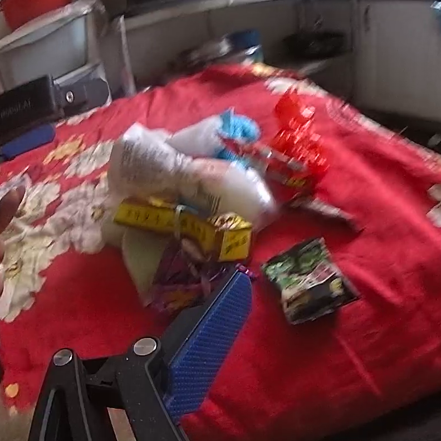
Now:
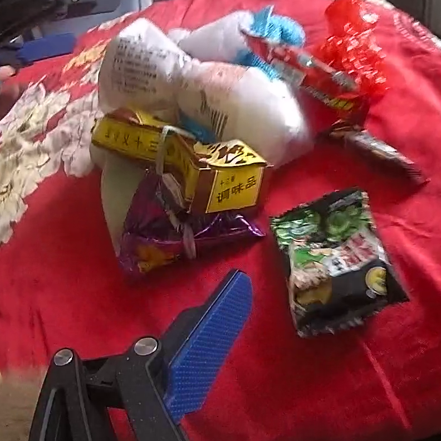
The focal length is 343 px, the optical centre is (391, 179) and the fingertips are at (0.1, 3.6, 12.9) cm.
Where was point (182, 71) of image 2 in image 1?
[181, 167]
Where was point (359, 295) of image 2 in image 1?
[327, 296]
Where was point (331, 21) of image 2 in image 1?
[279, 118]
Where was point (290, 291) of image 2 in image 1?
[283, 303]
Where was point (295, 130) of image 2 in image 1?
[267, 204]
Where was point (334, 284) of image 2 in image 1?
[310, 293]
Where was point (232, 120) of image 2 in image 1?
[224, 200]
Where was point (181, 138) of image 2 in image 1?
[192, 214]
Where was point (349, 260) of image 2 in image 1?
[318, 278]
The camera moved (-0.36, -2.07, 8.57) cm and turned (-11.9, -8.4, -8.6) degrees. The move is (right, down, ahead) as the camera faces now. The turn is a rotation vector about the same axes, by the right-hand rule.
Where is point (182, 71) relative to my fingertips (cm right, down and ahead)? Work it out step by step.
In image 1: (181, 167)
Lens distortion: large, but it mostly cancels out here
Without the rotation = (181, 167) rotated by (11.9, 8.4, 8.6) degrees = (248, 71)
Shift in x = 248 - 182 = 66 px
Pixels from centre = 248 - 391 = -143 px
Depth = (focal length * move right - pixels from centre * move ahead) / shift = (343 * (-0.36) - (-143) * 8.57) / 66 = (-123.48 - (-1225.51)) / 66 = 1102.03 / 66 = 16.7 cm
Right of the camera ~ -12.3 cm
Down from the camera ~ -6.4 cm
From the fingertips = (right, down, depth) - fingertips = (-12.3, -6.4, 16.7) - (0.1, 3.6, 12.9) = (-12.4, -10.0, 3.8) cm
Between the fingers? no
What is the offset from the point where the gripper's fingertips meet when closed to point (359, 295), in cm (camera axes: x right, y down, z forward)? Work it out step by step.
In image 1: (327, 296)
Lens distortion: small
Without the rotation = (327, 296) rotated by (11.9, 8.4, 8.6) degrees = (369, 213)
Shift in y = 213 - 295 = -82 px
Pixels from centre = 213 - 179 = 34 px
Depth = (focal length * move down - pixels from centre * move ahead) / shift = (343 * (-2.07) - 34 * 8.57) / (-82) = (-710.01 - 291.38) / (-82) = -1001.39 / (-82) = 12.2 cm
Right of the camera ~ -1.2 cm
Down from the camera ~ 4.3 cm
From the fingertips = (right, down, depth) - fingertips = (-1.2, 4.3, 12.2) - (0.1, 3.6, 12.9) = (-1.3, 0.7, -0.7) cm
Between the fingers? yes
